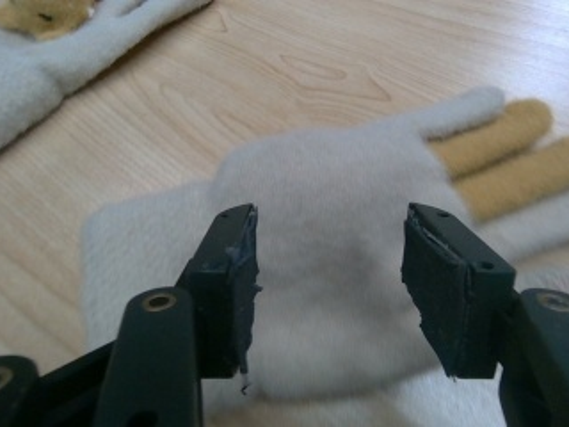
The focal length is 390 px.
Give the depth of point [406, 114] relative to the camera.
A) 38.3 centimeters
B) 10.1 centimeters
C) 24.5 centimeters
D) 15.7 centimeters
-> D)
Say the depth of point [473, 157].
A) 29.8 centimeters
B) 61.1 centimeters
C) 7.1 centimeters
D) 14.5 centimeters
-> D)
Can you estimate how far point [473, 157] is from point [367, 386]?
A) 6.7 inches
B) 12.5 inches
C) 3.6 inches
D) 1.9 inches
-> C)
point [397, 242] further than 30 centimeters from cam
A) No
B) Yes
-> A)
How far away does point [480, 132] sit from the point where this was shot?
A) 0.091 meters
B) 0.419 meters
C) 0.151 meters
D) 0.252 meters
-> C)
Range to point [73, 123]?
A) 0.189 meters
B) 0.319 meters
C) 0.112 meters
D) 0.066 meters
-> A)
